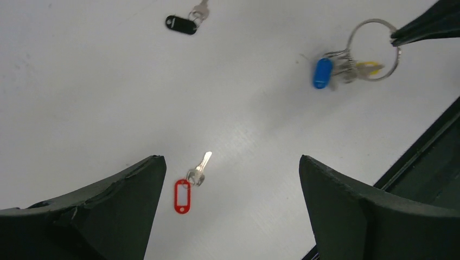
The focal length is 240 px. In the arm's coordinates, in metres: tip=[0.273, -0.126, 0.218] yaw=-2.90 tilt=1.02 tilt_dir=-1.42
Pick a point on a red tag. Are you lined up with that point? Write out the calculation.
Red tag: at (183, 186)
Where the gripper would land if it went straight down: (212, 162)
Gap right in the image ≈ -0.042 m
Gap up in the image ≈ -0.035 m
Image right, in the arm's axes = (cos(yaw), sin(yaw)) = (cos(-2.90), sin(-2.90)) = (-0.971, -0.239)
Image up, in the arm's axes = (-sin(yaw), cos(yaw)) = (0.239, -0.971)
Move = gap right * image right + gap up * image up = -0.042 * (-0.971, -0.239) + (-0.035) * (0.239, -0.971) = (0.032, 0.044) m
Target = tip + move = (0.273, -0.126) + (0.032, 0.044) = (0.305, -0.082) m
Distance to move = sqrt(0.032^2 + 0.044^2) = 0.054 m
Lined up (within 0.02 m)? 0.054 >= 0.02, so no
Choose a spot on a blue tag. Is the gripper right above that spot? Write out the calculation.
Blue tag: at (325, 65)
Where the gripper would land if it went straight down: (212, 162)
Gap right in the image ≈ 0.176 m
Gap up in the image ≈ 0.155 m
Image right, in the arm's axes = (cos(yaw), sin(yaw)) = (cos(-2.90), sin(-2.90)) = (-0.971, -0.239)
Image up, in the arm's axes = (-sin(yaw), cos(yaw)) = (0.239, -0.971)
Move = gap right * image right + gap up * image up = 0.176 * (-0.971, -0.239) + 0.155 * (0.239, -0.971) = (-0.134, -0.193) m
Target = tip + move = (0.273, -0.126) + (-0.134, -0.193) = (0.139, -0.319) m
Distance to move = sqrt((-0.134)^2 + (-0.193)^2) = 0.235 m
Lined up (within 0.02 m)? 0.235 >= 0.02, so no
